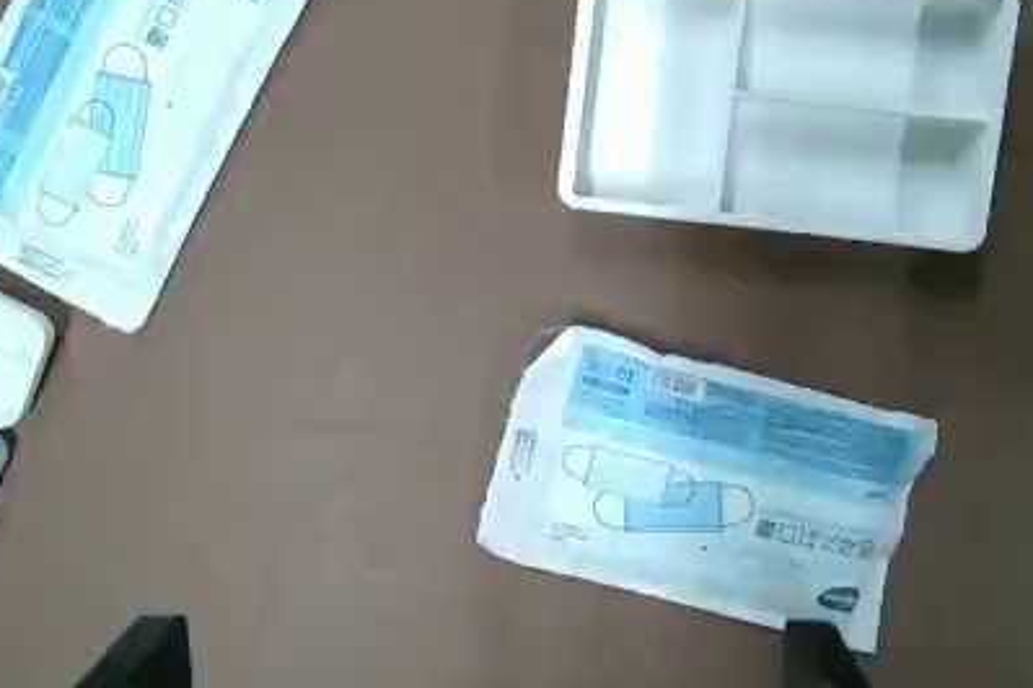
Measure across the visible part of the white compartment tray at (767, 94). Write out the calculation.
Real size: about 23.7 cm
Edge pixels: (573, 71), (1002, 121)
Size in pixels = sqrt((1002 - 573)^2 + (121 - 71)^2) = 432 px
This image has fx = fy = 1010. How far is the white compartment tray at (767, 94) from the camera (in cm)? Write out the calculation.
Depth = focal length * real size / size in pixels = 1010 * 23.7 / 432 = 55.4 cm
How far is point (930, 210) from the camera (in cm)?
56.9
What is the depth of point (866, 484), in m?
0.584
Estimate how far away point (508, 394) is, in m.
0.590
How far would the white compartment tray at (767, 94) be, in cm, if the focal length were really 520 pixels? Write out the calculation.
Depth = focal length * real size / size in pixels = 520 * 23.7 / 432 = 28.5 cm
